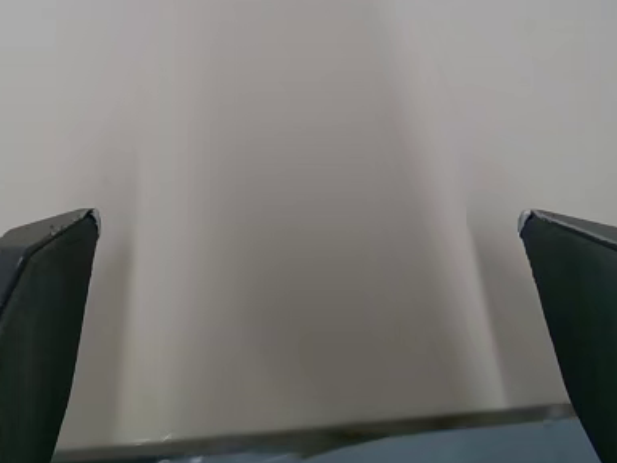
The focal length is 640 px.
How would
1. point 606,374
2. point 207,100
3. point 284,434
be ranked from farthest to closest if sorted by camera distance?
point 207,100, point 284,434, point 606,374

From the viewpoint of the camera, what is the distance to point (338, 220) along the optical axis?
0.125 m

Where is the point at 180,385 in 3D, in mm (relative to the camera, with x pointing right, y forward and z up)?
(-22, 110, -27)

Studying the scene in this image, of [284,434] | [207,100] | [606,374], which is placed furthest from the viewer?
[207,100]

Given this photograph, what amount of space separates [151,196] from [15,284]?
2.36 inches

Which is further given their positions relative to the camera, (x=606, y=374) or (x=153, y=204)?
(x=153, y=204)

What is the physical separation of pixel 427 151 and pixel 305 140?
2.5 cm

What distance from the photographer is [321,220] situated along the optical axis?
0.125 meters

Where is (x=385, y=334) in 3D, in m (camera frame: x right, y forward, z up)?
(0.013, 0.115, -0.018)

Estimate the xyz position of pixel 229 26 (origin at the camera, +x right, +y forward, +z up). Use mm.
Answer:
(-19, 146, 49)

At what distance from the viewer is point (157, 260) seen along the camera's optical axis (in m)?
0.119

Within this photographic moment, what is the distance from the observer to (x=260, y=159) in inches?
5.13

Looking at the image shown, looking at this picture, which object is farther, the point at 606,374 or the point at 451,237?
the point at 451,237

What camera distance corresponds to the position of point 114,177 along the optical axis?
127mm

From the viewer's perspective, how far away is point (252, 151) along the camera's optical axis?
13.1 cm

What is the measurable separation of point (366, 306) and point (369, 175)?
2.8 centimetres

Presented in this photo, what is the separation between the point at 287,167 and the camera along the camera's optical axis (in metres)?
0.130

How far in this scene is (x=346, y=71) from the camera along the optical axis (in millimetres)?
142

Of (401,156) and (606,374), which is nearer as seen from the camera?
(606,374)

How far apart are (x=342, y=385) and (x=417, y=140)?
54 mm

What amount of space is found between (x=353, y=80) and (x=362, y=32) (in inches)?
0.58

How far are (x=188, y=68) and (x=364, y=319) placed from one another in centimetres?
6.9

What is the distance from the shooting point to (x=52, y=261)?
0.253ft
